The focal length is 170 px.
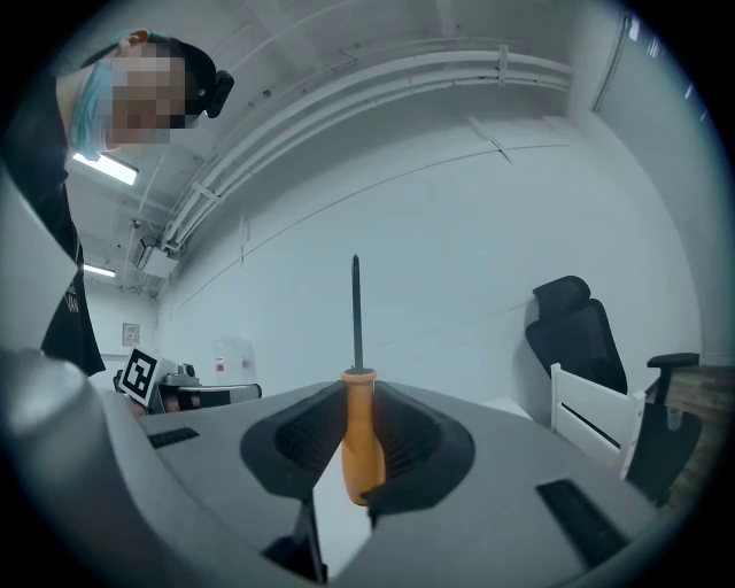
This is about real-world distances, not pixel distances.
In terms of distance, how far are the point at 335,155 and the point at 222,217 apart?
1.844 metres

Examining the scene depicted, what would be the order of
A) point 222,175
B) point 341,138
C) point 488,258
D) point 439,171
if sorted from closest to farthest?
1. point 488,258
2. point 439,171
3. point 222,175
4. point 341,138

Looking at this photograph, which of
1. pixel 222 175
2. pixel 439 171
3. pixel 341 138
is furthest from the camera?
pixel 341 138

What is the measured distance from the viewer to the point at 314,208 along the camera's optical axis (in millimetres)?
1309

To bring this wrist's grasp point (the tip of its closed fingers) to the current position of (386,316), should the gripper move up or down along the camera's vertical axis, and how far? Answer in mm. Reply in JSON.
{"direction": "down", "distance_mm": 65}

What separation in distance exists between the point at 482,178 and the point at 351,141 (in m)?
1.247

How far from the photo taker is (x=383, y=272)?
103.1 centimetres

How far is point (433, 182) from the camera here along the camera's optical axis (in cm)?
101.8

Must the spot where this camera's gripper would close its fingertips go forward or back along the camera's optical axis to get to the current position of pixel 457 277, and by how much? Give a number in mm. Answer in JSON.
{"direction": "forward", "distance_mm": 776}

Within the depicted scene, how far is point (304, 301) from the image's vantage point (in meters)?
1.178

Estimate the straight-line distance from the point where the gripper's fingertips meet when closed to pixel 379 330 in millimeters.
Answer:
888

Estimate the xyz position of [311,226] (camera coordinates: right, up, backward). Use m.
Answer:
(-0.422, 0.545, -1.281)

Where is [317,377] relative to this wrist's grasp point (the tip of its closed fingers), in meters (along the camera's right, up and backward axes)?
(-0.304, -0.478, -0.941)

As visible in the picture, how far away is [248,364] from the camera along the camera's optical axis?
123.2 centimetres

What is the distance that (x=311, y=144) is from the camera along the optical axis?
1561 millimetres

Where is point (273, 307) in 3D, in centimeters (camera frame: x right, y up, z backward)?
(-71.7, -8.9, -126.7)

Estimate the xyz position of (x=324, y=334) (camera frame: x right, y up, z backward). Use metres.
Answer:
(-0.263, -0.251, -1.084)

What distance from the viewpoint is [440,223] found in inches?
37.87

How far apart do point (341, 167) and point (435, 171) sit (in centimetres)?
80.9

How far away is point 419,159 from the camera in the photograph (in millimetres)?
1085

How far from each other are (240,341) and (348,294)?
1.023 metres

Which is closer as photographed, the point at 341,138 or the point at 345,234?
the point at 345,234

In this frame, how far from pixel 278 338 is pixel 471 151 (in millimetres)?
2040

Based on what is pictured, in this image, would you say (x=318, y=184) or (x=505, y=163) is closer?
(x=505, y=163)

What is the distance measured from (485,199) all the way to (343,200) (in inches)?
38.99

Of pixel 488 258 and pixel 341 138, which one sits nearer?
pixel 488 258

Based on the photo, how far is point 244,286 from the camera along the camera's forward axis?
1.444m
